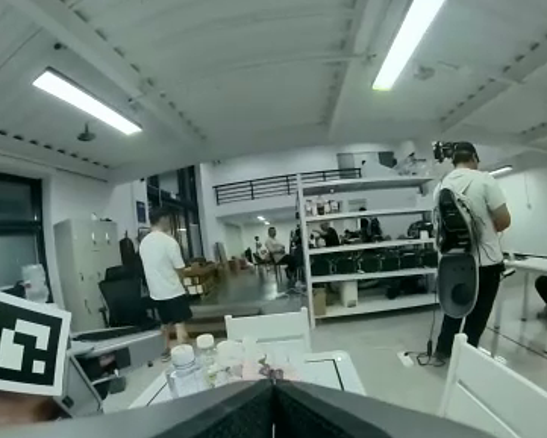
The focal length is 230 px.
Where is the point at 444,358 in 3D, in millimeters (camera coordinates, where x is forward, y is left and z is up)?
(1409, -1473, -1106)

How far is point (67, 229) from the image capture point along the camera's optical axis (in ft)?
7.871

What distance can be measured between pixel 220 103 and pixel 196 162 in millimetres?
1215

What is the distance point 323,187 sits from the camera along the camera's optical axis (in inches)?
114.45

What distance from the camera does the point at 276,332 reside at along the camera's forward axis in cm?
89.7

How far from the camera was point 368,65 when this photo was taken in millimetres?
2167

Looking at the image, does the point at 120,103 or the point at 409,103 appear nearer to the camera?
the point at 120,103

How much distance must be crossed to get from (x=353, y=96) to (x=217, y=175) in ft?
12.695

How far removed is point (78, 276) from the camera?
231.1cm

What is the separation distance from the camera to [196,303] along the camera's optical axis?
3.634 m

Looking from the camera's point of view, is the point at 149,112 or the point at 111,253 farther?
the point at 111,253

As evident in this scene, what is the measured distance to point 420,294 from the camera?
290.2 cm

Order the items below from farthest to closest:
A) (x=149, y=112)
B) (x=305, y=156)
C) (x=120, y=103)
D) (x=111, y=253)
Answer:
(x=305, y=156), (x=111, y=253), (x=149, y=112), (x=120, y=103)

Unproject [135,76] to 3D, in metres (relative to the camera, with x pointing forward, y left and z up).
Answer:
(1.828, 1.229, 1.352)

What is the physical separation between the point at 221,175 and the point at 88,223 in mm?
3478

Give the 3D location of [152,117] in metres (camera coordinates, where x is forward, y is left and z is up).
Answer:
(2.641, 1.474, 1.305)

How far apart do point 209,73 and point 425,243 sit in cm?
342.6

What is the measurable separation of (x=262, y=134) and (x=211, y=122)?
32.46 inches

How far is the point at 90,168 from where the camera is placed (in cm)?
323.5

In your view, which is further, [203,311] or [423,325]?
[203,311]

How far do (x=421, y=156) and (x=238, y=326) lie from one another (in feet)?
12.311

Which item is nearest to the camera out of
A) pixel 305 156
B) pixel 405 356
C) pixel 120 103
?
pixel 405 356

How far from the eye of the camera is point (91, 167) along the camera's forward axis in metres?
3.262
